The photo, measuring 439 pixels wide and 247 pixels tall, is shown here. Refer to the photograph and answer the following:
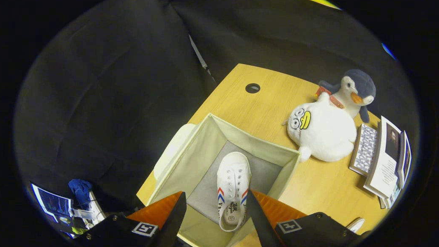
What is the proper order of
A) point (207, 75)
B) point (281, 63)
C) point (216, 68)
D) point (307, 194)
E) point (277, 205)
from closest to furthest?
point (277, 205)
point (307, 194)
point (281, 63)
point (216, 68)
point (207, 75)

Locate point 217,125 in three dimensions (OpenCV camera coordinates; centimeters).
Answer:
(-0.5, 0.6, 31.8)

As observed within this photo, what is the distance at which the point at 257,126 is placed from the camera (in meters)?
0.422

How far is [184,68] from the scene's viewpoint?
2.583 ft

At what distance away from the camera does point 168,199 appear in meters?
0.111

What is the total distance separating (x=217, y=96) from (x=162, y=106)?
42.8 cm

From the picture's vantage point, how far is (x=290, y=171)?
0.191 metres

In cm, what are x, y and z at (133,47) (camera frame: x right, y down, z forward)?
(-41.8, -45.9, 48.8)

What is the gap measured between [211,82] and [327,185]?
98.2 cm

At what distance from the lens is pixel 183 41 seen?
668mm

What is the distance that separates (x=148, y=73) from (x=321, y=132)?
798 millimetres

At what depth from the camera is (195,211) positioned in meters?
0.299

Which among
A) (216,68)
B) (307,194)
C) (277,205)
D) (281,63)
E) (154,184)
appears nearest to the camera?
(277,205)

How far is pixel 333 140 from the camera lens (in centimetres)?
23.0

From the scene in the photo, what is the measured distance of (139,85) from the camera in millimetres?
639

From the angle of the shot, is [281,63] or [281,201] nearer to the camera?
[281,201]

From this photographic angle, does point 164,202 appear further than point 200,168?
No

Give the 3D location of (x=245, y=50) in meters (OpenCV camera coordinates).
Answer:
(0.122, -0.404, 0.567)

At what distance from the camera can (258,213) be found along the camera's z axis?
96mm

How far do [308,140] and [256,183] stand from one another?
7.17 inches

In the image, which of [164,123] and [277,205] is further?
[164,123]

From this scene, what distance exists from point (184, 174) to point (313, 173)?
1.096 feet

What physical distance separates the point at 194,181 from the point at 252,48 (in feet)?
2.097
